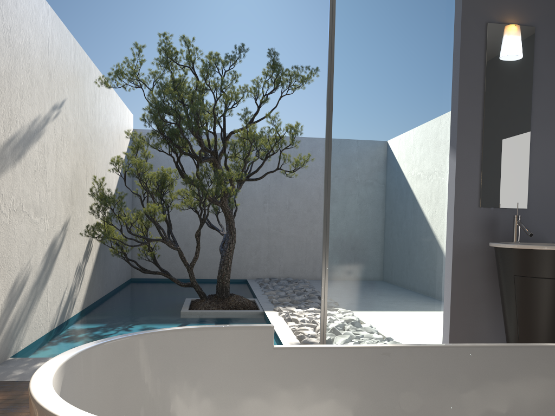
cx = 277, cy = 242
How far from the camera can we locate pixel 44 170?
4.31 m

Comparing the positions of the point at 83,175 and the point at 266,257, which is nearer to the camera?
the point at 83,175

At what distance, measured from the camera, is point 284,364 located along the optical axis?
1.62m

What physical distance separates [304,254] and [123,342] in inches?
313

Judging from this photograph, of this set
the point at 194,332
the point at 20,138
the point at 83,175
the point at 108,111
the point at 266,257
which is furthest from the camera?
the point at 266,257

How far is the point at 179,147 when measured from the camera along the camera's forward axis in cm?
534

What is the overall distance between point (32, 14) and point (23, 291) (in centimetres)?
228

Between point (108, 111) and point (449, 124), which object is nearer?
point (449, 124)

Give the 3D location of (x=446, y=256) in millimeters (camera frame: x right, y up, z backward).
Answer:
(1210, -98, -3424)

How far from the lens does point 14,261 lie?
12.1ft

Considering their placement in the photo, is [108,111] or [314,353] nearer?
[314,353]

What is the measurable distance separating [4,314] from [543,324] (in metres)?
3.64

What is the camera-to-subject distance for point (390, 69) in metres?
3.35

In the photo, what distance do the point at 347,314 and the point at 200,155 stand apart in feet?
8.81

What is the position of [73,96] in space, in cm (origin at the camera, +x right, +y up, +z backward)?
(-218, 156, -512)

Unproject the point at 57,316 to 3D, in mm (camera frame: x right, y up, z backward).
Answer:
(-2173, -729, -4728)

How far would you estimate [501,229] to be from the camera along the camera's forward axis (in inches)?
133

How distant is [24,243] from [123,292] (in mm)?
3611

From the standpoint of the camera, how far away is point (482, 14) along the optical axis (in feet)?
10.8

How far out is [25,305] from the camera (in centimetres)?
392

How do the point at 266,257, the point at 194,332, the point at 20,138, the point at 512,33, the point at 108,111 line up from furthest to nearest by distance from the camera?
the point at 266,257 → the point at 108,111 → the point at 20,138 → the point at 512,33 → the point at 194,332

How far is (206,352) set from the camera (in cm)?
157

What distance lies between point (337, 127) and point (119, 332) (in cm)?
297
